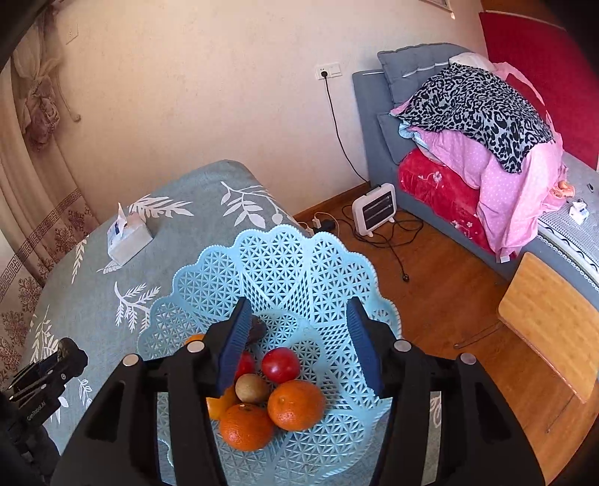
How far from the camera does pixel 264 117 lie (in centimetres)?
109.9

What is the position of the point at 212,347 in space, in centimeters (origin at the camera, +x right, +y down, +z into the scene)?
(-3.2, 3.9, 7.7)

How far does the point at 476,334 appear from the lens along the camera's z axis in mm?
721

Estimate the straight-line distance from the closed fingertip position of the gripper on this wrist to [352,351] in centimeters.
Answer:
6.1

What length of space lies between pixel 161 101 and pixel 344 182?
1.263 meters

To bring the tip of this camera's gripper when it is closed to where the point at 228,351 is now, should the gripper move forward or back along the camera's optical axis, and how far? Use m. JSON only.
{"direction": "back", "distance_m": 0.050}

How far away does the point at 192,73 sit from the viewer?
81.2cm

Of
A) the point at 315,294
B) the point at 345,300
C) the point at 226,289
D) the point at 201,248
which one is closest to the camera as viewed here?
the point at 345,300

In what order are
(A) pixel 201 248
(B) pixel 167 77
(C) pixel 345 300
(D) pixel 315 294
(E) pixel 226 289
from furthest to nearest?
(B) pixel 167 77, (A) pixel 201 248, (E) pixel 226 289, (D) pixel 315 294, (C) pixel 345 300

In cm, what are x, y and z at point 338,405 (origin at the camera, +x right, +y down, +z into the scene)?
(2.9, 10.9, 12.7)

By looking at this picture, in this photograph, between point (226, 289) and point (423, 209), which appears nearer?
point (226, 289)

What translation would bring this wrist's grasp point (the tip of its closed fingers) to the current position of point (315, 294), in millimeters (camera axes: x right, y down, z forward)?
(15, 6, 66)

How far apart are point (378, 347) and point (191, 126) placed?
1.229 m

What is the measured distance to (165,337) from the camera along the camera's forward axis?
183mm

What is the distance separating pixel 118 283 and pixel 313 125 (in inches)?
50.35

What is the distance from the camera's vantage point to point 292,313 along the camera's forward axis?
8.06 inches

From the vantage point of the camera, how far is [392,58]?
3.010 ft

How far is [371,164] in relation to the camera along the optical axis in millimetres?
1473

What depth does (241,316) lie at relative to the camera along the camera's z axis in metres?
0.101

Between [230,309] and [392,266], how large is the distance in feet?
3.506

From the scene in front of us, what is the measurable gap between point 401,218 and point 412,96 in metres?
0.794

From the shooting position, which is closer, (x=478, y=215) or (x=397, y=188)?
(x=478, y=215)

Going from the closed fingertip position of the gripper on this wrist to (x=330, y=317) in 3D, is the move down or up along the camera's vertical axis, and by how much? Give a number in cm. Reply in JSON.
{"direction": "down", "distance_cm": 2.2}

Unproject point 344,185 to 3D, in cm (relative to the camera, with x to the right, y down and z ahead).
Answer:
(34.0, -42.2, 156.6)

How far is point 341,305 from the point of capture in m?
0.174

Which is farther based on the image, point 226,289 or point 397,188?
point 397,188

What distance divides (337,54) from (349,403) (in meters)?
1.563
